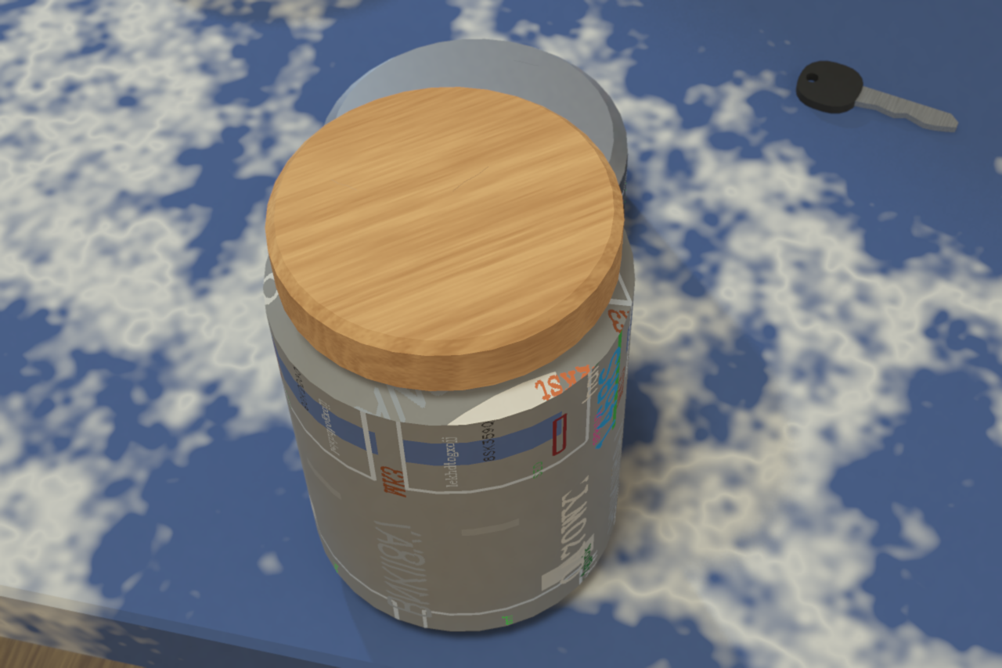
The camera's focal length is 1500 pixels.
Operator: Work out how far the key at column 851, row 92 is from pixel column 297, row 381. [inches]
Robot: ~9.3 inches.
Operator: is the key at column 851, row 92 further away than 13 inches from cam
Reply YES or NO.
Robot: YES.
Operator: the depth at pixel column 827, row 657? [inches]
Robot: ~13.8 inches.
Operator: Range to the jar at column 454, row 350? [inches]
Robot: ~10.6 inches.
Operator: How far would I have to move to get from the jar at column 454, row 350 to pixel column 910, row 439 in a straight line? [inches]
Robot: ~6.5 inches.
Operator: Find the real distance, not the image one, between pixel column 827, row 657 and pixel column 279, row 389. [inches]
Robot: ~6.2 inches.
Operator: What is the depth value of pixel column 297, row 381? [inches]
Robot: ~11.6 inches.
